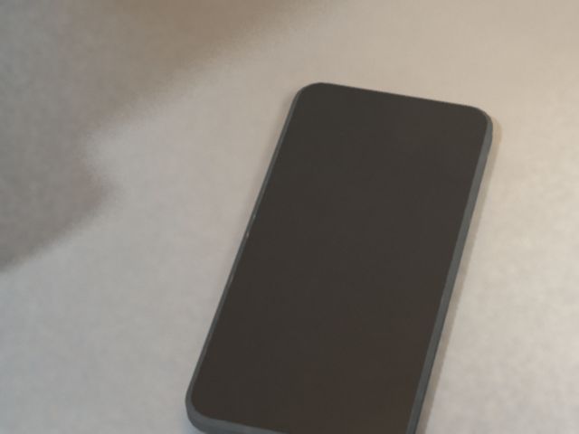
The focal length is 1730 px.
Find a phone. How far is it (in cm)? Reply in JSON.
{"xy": [344, 268], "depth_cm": 55.9}
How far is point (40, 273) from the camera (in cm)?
57.4
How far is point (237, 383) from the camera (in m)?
0.533
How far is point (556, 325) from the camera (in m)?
0.551
